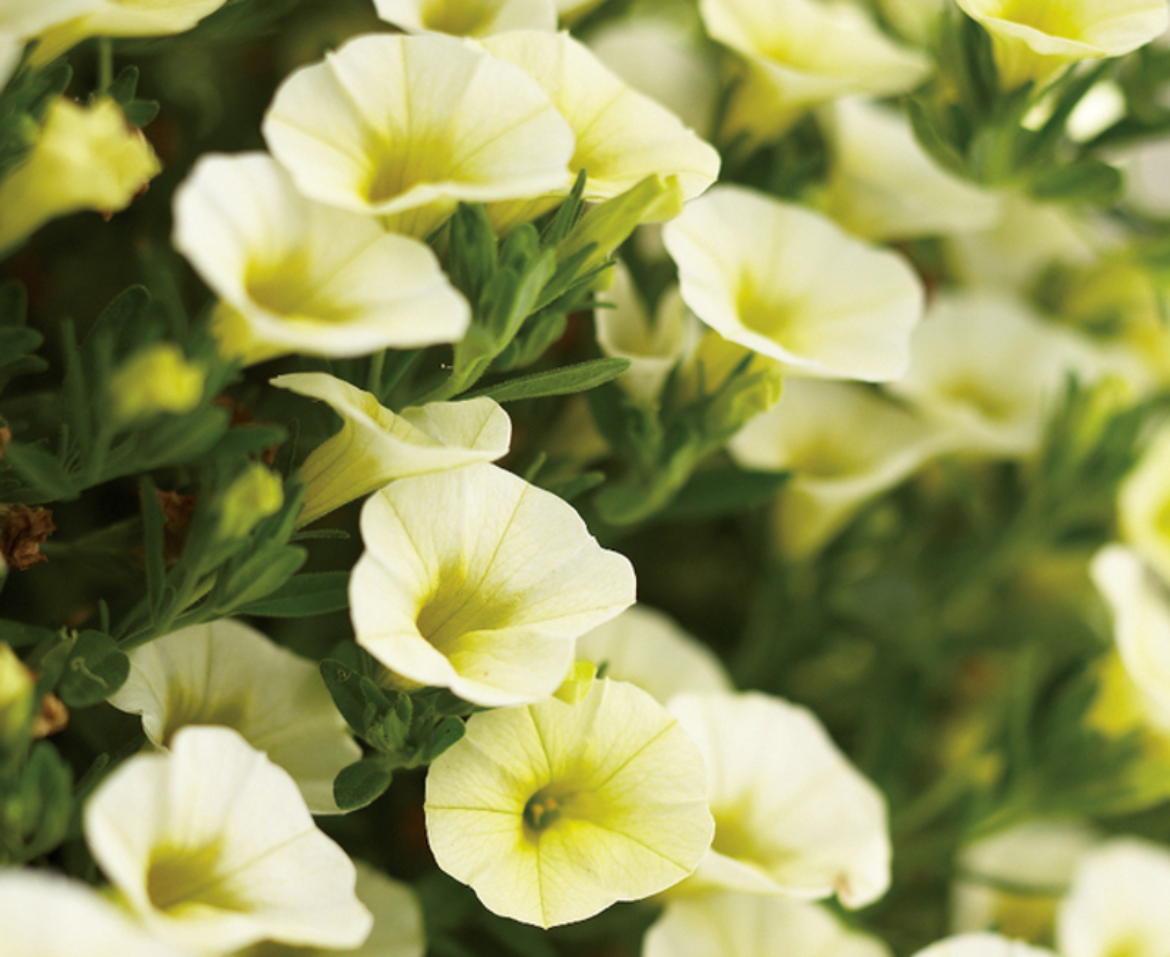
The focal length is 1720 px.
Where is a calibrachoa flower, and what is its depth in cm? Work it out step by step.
Pixel: (416, 129)
Edges: (263, 123), (574, 141)
Span in the image = sqrt((574 - 263)^2 + (141 - 123)^2) = 312 px
Physical span: about 2.9 cm
Depth = focal length * physical span / span in the image = 1720 * 2.9 / 312 = 16.0 cm
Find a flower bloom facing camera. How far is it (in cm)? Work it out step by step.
Pixel: (569, 802)
Edges: (429, 834), (704, 773)
Span in the image = sqrt((704 - 429)^2 + (834 - 773)^2) = 282 px
Physical span: about 2.7 cm
Depth = focal length * physical span / span in the image = 1720 * 2.7 / 282 = 16.5 cm
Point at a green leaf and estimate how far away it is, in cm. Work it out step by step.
Pixel: (556, 381)
Edges: (464, 397), (629, 366)
Span in the image = sqrt((629 - 464)^2 + (397 - 366)^2) = 168 px
Physical span: about 1.7 cm
Depth = focal length * physical span / span in the image = 1720 * 1.7 / 168 = 17.4 cm
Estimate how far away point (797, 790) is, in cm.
19.3
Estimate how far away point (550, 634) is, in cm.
15.7
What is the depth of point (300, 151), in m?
0.154
